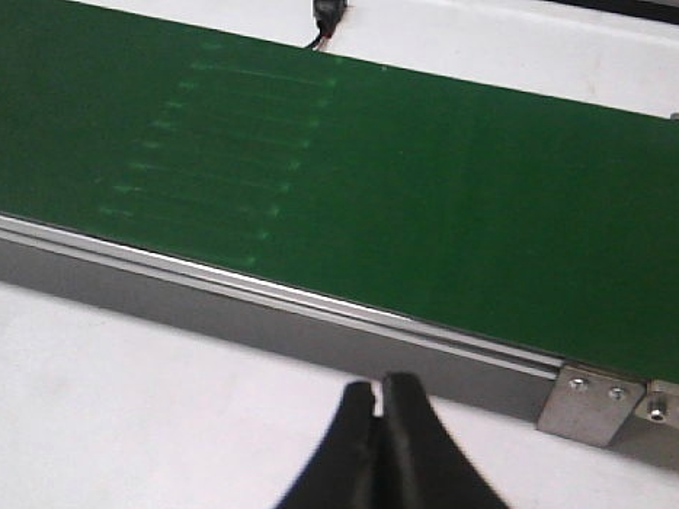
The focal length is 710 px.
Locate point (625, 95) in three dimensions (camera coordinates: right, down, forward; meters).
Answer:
(0.185, -0.103, 0.451)

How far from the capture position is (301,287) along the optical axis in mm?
305

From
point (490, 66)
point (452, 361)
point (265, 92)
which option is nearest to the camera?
point (452, 361)

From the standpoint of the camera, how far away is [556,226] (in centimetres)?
31.3

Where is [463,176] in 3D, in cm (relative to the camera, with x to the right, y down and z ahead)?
(5.8, -3.7, 33.1)

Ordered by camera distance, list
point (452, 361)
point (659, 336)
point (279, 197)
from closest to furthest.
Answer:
point (659, 336), point (452, 361), point (279, 197)

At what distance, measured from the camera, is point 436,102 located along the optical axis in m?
0.36

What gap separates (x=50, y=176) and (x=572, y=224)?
243mm

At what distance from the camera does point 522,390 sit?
310 millimetres

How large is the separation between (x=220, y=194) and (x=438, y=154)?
0.10 m

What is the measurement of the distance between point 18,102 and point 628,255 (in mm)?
307

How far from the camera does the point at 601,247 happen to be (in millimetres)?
305

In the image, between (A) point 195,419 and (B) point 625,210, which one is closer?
(B) point 625,210

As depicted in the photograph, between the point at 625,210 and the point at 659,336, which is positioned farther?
the point at 625,210

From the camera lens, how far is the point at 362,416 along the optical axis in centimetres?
9.9

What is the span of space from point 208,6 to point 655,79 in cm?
31.4

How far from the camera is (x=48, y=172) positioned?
13.70 inches

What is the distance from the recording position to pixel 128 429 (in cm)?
35.1

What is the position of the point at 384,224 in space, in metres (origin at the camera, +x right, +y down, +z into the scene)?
(0.020, -0.013, 0.319)

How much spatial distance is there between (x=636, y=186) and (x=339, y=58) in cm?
16.5

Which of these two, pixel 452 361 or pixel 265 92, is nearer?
pixel 452 361

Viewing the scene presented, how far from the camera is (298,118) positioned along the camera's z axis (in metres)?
0.36

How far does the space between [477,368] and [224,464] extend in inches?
5.00
